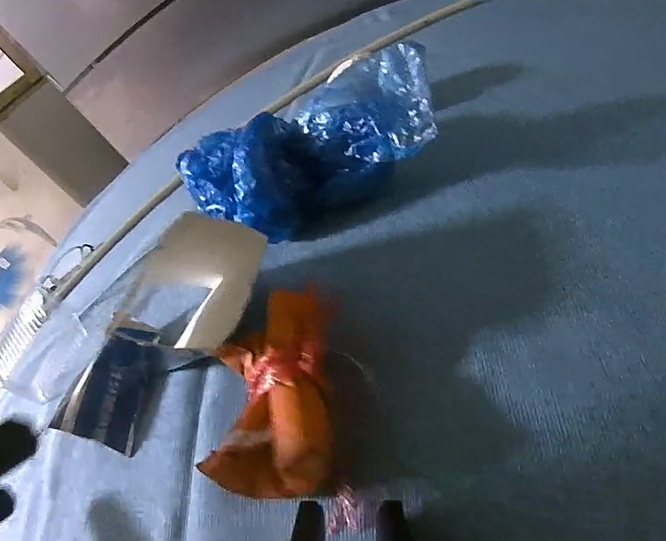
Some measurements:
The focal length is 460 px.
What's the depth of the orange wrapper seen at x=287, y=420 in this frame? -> Around 11.7 centimeters.
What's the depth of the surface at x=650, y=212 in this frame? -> Around 13.4 centimeters.
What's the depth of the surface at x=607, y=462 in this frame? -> Around 9.1 centimeters.
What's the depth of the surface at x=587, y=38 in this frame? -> Around 24.2 centimeters.
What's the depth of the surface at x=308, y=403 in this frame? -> Around 12.1 centimeters.
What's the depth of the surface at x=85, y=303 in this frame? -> Around 34.4 centimeters.
